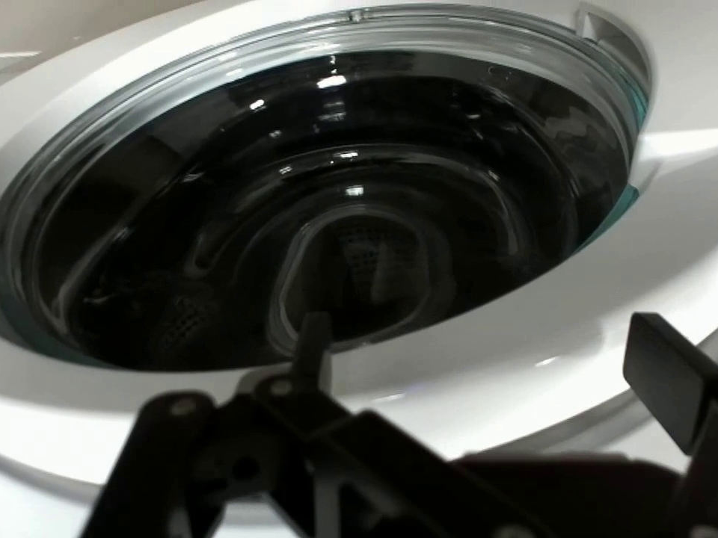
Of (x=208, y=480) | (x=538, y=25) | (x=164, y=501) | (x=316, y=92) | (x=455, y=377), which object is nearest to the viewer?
(x=164, y=501)

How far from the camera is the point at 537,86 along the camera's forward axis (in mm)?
408

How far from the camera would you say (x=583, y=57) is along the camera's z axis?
0.370 m

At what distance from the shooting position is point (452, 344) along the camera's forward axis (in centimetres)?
18.0

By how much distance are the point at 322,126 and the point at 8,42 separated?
44.9 cm

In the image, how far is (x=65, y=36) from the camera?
653 mm

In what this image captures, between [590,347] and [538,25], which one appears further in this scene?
[538,25]

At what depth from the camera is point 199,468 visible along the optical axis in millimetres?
101

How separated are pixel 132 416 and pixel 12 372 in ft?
0.197

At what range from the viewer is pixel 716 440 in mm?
91

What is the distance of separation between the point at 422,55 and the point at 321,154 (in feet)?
0.388

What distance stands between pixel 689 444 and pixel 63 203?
0.383 meters

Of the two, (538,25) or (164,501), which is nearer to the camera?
(164,501)

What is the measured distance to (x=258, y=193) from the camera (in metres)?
0.448

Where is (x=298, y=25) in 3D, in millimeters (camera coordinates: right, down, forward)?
(-50, -204, 462)

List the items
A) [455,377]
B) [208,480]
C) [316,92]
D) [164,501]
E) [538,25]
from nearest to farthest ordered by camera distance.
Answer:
[164,501]
[208,480]
[455,377]
[538,25]
[316,92]

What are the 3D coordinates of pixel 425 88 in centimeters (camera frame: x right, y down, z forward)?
(5.6, -15.1, 45.7)

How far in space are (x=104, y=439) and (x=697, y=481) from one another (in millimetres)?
173

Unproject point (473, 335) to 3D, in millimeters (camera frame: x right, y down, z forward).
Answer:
(38, 22, 182)

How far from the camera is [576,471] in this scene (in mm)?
93

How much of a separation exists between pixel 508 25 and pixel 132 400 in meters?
0.381

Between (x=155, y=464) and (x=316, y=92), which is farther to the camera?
(x=316, y=92)

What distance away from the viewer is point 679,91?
260mm
